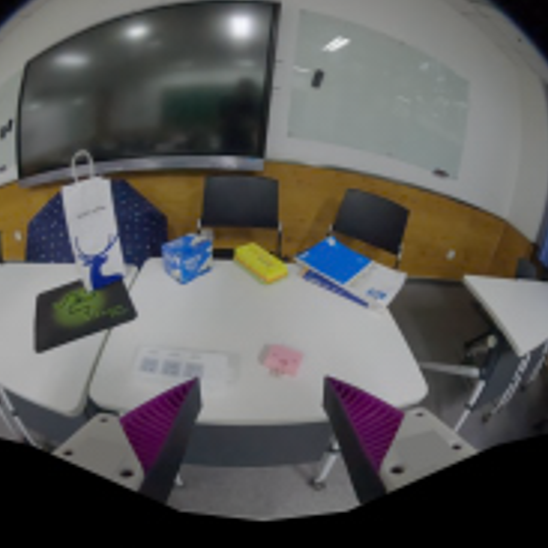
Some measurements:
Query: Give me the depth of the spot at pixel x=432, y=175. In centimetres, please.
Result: 168.3cm
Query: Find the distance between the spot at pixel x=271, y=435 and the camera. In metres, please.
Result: 0.533m
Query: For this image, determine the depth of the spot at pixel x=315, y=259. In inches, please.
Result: 31.7in
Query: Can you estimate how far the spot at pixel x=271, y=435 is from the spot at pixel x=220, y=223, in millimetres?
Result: 1158mm
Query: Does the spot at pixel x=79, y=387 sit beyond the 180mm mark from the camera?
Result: yep
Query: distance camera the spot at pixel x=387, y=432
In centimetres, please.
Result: 8.8cm
